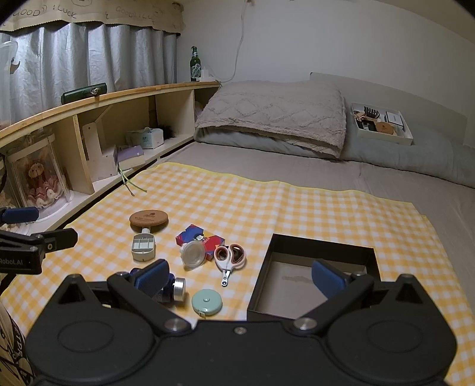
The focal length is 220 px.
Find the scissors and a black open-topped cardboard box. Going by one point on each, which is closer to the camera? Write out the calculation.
Scissors: at (230, 257), depth ~ 39.9 cm
Black open-topped cardboard box: at (286, 292), depth ~ 33.9 cm
Compare the depths: 33.9 < 39.9
Closer to the camera: black open-topped cardboard box
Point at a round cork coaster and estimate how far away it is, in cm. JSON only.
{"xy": [145, 219], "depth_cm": 47.0}
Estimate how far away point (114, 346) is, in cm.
4.3
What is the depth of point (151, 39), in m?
0.941
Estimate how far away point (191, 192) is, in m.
0.637
